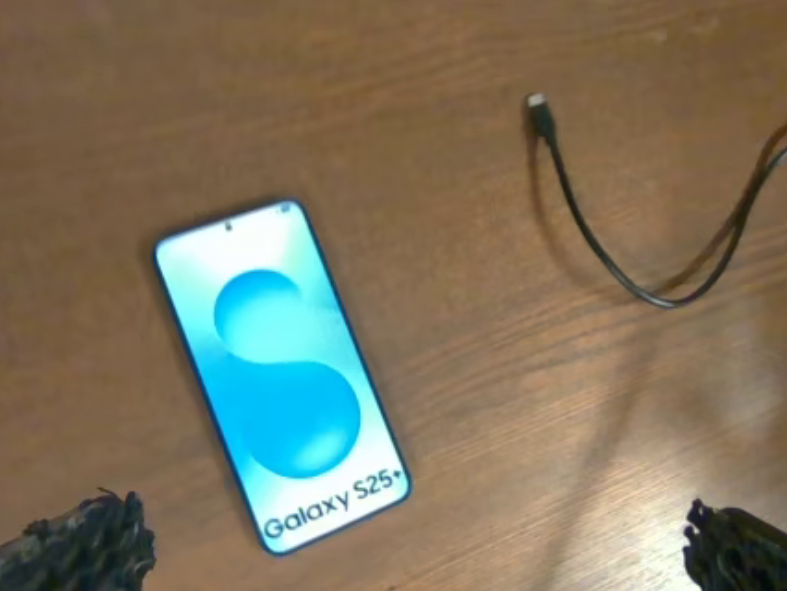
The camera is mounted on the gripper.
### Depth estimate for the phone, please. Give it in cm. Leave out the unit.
28.5

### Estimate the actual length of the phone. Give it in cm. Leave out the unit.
15.8

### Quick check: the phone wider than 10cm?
No

